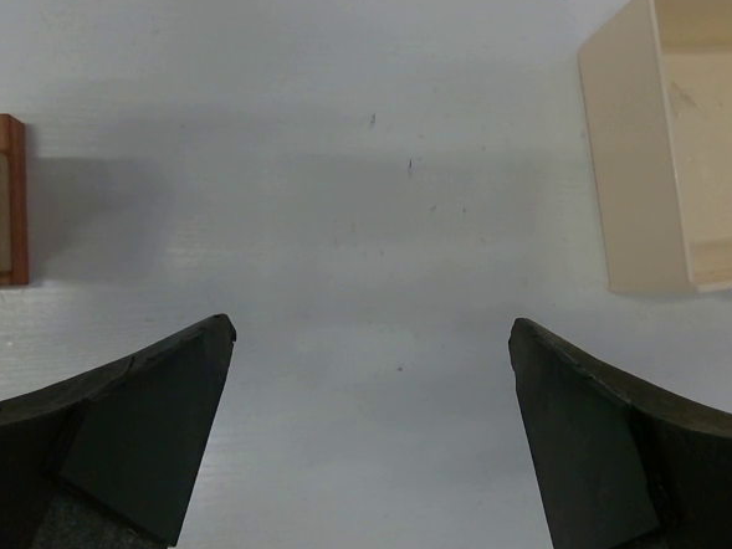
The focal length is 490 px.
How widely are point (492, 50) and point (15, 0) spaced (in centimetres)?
27.7

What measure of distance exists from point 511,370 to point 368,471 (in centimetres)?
10.6

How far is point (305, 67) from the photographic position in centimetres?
29.3

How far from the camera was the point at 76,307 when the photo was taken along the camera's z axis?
0.27 meters

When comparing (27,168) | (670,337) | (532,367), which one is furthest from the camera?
(670,337)

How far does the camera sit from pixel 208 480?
0.28 meters

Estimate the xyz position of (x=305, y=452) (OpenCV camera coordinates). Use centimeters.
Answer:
(-3.5, 10.2, 28.2)

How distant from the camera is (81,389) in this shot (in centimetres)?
9.1

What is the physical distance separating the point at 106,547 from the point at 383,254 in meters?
0.22

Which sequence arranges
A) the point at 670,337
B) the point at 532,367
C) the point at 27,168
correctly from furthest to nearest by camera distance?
the point at 670,337, the point at 27,168, the point at 532,367

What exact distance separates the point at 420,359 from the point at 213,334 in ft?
0.58

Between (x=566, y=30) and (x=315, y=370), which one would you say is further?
(x=566, y=30)

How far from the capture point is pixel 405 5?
0.30m

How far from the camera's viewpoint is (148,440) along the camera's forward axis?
4.03 inches

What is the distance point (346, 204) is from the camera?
292mm

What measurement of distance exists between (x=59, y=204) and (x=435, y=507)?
27.6 centimetres

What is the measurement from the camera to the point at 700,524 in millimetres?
60

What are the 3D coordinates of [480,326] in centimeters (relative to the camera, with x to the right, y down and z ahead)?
(7.1, 3.2, 29.9)

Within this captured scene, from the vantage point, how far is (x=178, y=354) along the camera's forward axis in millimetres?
116

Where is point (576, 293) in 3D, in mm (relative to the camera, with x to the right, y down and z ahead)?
(136, 12, 309)

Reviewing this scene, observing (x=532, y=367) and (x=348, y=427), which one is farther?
(x=348, y=427)

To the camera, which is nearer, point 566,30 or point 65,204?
point 65,204

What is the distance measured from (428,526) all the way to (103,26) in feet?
1.13
